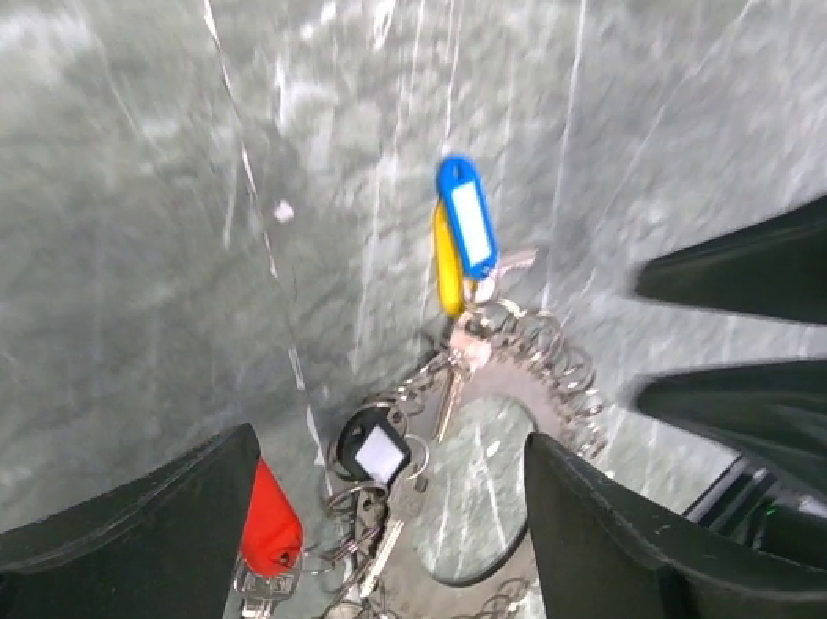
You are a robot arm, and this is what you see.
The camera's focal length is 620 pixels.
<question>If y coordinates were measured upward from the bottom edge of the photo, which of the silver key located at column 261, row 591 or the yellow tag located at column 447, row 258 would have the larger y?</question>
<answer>The yellow tag</answer>
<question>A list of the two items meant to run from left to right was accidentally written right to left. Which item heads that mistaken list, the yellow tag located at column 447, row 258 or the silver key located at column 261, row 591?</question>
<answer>The yellow tag</answer>
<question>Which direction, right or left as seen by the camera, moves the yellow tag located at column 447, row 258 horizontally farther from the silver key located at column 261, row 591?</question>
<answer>Right</answer>
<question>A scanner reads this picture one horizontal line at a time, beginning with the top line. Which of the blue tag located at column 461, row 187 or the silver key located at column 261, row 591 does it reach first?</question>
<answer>The blue tag</answer>
